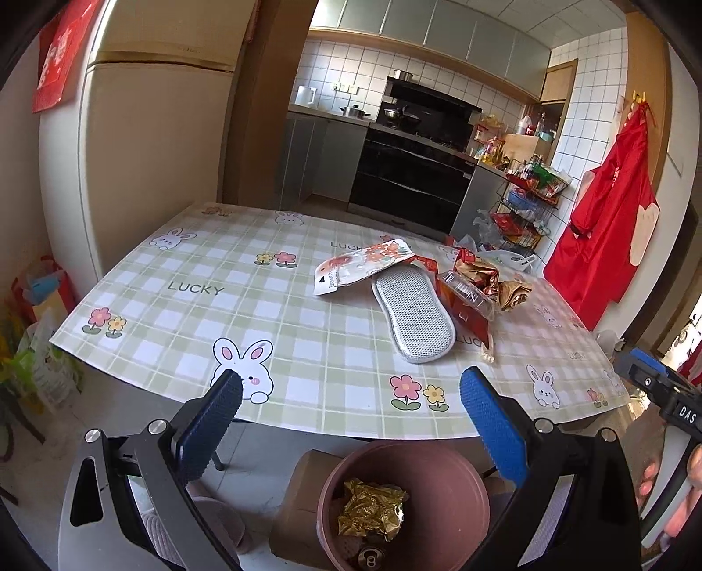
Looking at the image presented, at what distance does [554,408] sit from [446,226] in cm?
204.8

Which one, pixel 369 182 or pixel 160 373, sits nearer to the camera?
pixel 160 373

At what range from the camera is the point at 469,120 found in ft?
6.48

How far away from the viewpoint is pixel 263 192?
3.282ft

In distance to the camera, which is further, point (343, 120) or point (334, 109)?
point (334, 109)

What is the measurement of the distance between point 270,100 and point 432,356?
0.93 meters

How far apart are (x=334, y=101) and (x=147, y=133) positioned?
7.775 ft

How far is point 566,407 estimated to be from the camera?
328mm

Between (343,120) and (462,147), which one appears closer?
(343,120)

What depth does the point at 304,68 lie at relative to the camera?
6.541 feet

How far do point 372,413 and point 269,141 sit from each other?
0.98 metres

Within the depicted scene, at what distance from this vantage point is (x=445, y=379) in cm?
34.2

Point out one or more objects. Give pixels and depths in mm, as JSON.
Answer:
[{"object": "crumpled gold foil wrapper", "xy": [371, 512], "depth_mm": 369}, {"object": "red-and-white packet", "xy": [364, 266], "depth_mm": 422}, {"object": "cardboard box", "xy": [299, 496], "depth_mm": 454}, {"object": "pink bin", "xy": [439, 457], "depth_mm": 367}, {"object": "table", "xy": [184, 308], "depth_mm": 329}]

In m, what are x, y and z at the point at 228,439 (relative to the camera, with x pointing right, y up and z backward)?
(-0.335, -0.409, -0.616)

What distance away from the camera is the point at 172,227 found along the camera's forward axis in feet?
1.63

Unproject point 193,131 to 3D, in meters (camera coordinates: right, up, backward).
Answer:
(-0.402, 0.415, -0.521)

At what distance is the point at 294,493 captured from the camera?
0.46 meters

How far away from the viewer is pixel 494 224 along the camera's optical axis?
1.61 meters
